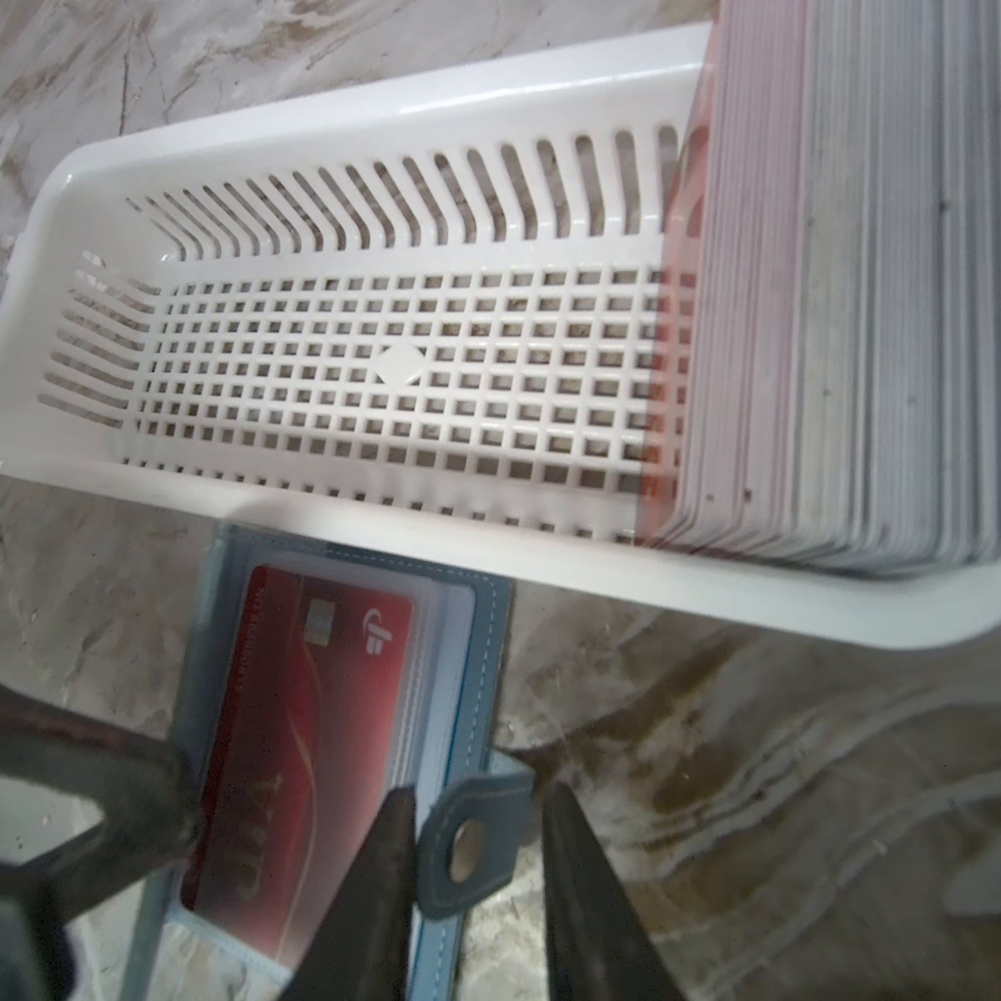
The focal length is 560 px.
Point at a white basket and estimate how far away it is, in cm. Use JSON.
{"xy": [444, 394], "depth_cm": 16.1}
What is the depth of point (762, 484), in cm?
7.5
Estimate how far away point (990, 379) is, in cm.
6.8
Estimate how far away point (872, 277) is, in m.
0.08
